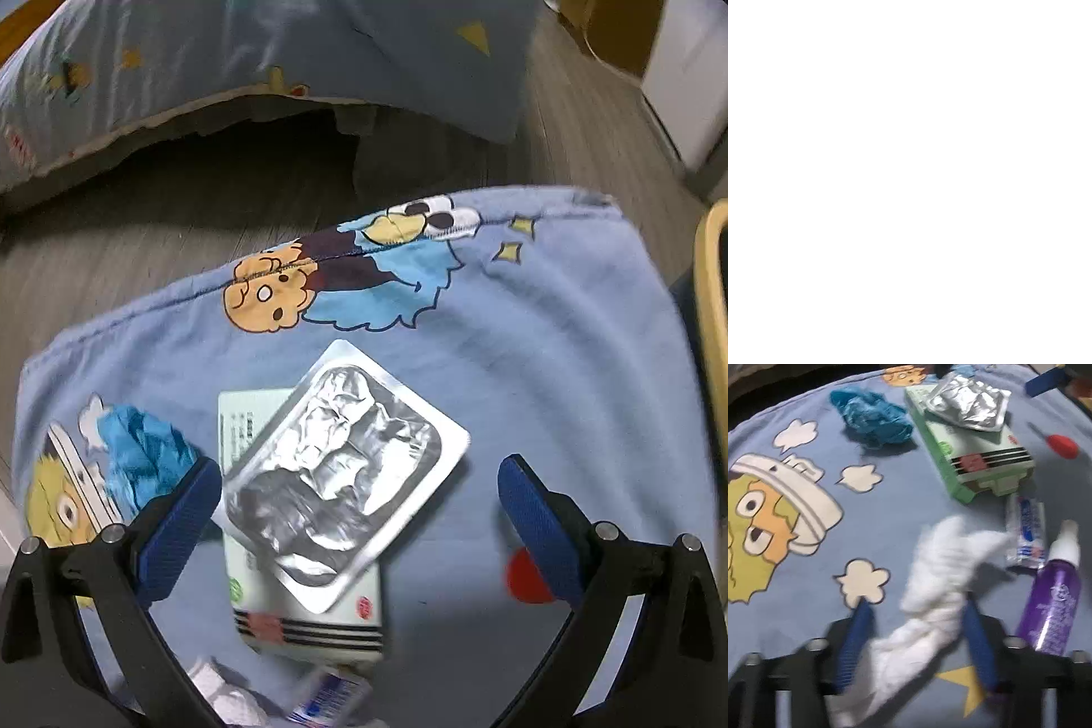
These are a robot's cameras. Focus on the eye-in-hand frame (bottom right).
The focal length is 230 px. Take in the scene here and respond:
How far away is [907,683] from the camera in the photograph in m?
0.111

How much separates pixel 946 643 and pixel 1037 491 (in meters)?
0.138

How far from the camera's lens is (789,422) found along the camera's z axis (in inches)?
7.25

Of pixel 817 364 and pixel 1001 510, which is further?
pixel 817 364

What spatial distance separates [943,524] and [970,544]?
20mm

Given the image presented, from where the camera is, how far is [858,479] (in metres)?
0.162

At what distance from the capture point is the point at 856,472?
164 mm

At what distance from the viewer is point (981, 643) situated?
8.3 centimetres

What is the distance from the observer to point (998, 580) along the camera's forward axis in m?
0.135

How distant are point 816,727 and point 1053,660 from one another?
82 millimetres

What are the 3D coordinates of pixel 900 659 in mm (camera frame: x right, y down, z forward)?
(-5, 59, 107)

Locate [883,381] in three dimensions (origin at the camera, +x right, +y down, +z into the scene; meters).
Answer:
(-0.032, -0.190, 0.214)

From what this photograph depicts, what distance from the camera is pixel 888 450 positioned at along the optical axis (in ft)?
0.569

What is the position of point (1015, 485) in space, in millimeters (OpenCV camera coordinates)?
(78, -45, 152)

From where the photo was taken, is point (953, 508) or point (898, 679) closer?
point (898, 679)

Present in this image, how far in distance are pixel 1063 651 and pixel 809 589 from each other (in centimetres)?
14.9

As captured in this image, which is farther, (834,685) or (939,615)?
(939,615)

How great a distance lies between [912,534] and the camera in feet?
0.481

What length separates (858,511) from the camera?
0.496ft

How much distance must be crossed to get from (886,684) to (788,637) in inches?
2.56

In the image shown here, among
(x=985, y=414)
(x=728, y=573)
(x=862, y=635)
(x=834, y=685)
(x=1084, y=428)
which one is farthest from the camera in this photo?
(x=1084, y=428)

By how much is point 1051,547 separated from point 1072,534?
0.021 m

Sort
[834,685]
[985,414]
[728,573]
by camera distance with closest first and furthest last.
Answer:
[834,685]
[728,573]
[985,414]
